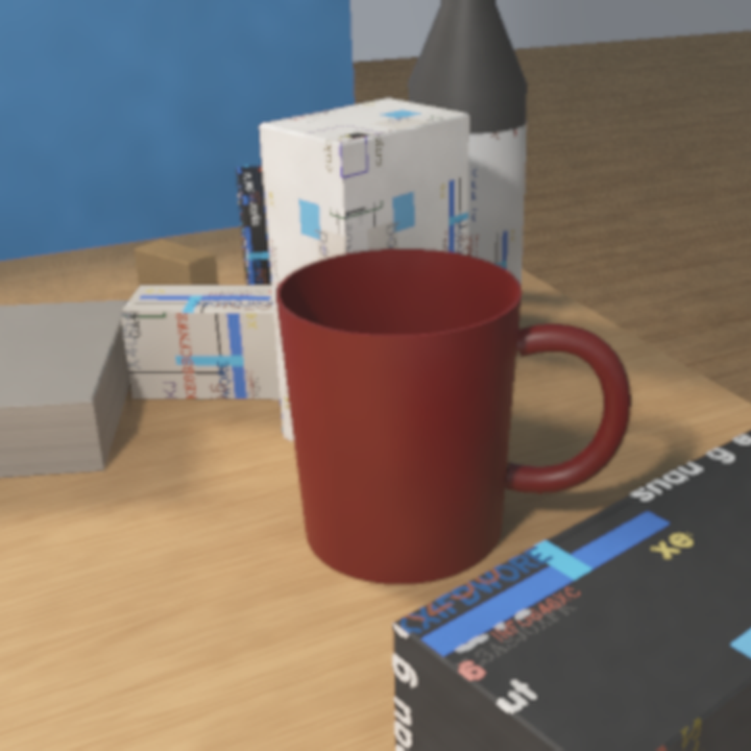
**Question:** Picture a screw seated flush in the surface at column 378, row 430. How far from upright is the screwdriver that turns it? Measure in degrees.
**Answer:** 87°.

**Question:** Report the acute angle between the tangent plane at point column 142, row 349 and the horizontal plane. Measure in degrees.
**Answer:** 90°.

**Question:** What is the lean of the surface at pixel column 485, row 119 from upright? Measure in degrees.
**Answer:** 0°.

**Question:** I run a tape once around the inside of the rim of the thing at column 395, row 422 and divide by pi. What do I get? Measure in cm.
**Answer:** 8 cm.

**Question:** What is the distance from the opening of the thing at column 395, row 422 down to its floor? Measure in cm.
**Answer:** 9 cm.

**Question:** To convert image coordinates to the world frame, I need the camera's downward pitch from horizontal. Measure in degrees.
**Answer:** 26°.

